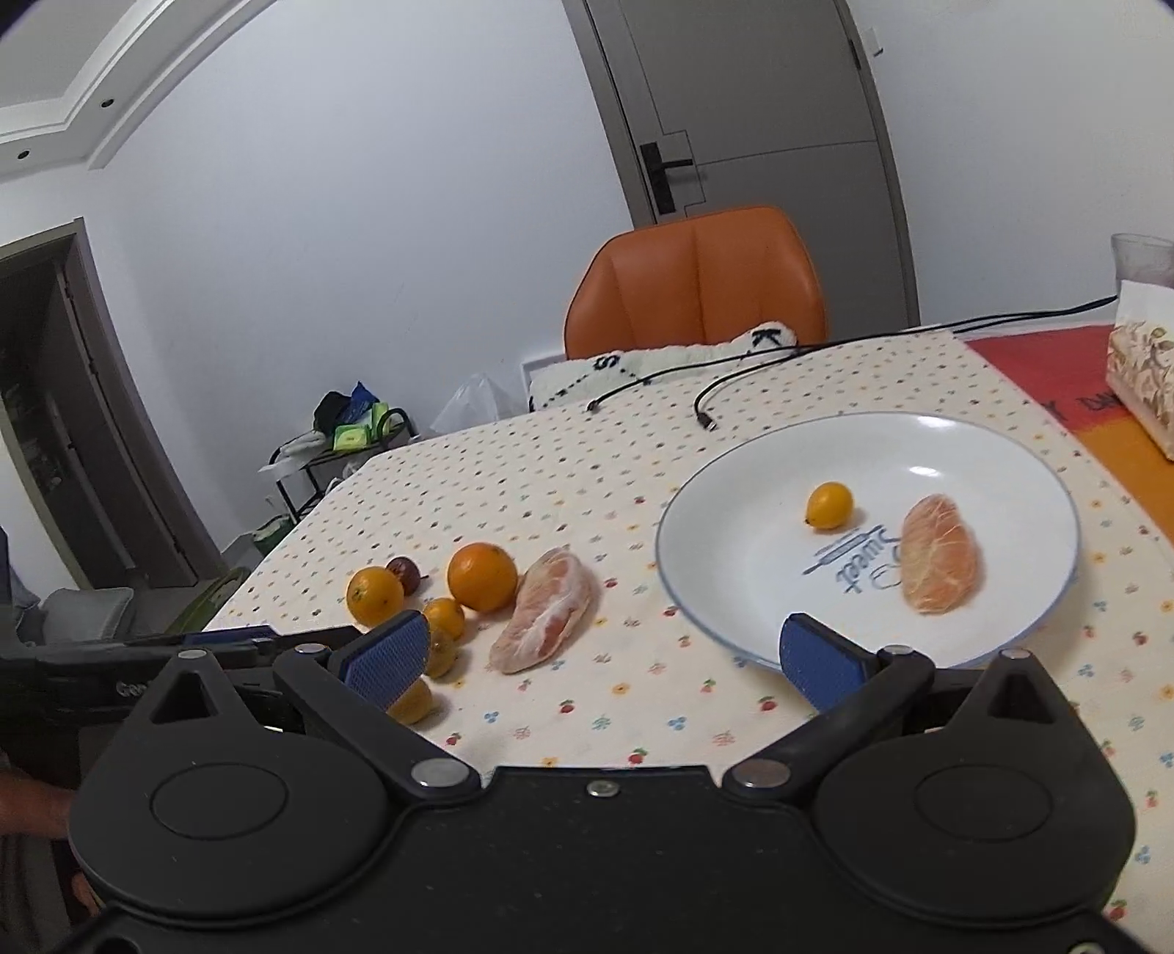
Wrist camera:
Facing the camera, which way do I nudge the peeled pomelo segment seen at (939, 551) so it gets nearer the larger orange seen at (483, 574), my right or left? Right
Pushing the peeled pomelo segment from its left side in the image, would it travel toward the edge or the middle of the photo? The edge
